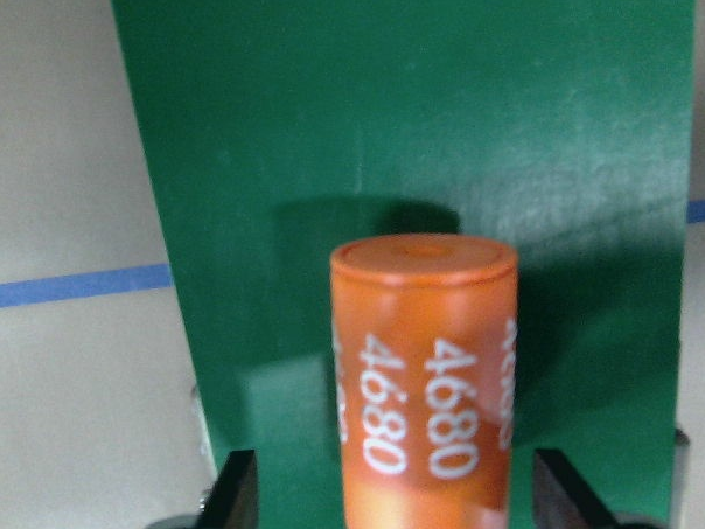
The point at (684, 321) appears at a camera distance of 24.9 cm.
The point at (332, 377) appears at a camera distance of 16.4 cm.
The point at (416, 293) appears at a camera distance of 12.0 cm.
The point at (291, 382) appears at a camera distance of 16.3 cm.
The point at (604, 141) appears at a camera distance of 15.0 cm.
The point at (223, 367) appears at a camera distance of 16.0 cm.
